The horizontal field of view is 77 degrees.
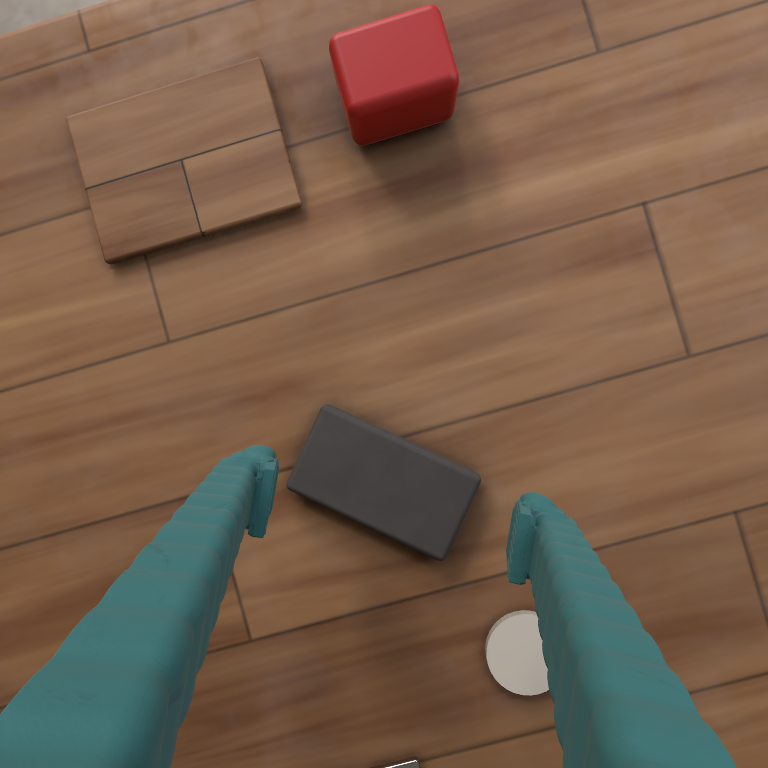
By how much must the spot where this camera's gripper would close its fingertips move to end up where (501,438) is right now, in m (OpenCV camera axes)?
(0.084, -0.034, 0.074)

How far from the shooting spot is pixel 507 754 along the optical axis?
1.197ft

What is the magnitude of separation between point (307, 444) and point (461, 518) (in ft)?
0.407

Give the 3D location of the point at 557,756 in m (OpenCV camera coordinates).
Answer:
(0.130, 0.279, 0.363)

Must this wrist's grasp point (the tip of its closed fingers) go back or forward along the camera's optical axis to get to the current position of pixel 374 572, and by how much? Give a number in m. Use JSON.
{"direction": "forward", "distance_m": 0.077}

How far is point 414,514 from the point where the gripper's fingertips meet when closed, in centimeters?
6.3

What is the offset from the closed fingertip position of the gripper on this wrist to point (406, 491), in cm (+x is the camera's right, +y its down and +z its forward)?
(1.2, 0.2, 5.8)

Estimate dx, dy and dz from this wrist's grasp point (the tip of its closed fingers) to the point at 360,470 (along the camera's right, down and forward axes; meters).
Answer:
(-0.022, -0.013, 0.060)

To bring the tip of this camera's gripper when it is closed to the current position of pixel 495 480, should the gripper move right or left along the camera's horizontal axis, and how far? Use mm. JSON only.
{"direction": "right", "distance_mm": 80}

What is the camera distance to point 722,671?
14.13 inches

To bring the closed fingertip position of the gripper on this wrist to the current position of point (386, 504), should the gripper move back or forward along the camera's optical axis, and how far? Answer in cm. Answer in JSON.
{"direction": "forward", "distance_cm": 5.9}

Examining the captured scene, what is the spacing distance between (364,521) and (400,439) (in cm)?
6.5

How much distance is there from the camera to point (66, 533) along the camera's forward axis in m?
0.381

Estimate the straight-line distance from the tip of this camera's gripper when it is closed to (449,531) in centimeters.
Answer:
7.8

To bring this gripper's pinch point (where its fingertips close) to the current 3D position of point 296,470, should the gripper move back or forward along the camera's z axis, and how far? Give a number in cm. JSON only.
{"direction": "forward", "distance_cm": 6.2}

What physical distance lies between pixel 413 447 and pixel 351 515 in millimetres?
67

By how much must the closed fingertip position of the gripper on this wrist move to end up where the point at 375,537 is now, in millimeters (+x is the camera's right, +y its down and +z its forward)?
(-11, 42, 77)

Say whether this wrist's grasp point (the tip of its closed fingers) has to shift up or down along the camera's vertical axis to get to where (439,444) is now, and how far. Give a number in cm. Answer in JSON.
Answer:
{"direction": "up", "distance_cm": 3.0}

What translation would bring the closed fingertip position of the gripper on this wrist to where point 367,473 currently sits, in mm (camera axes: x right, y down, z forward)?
(-17, -10, 60)

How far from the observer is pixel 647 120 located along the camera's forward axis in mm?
365
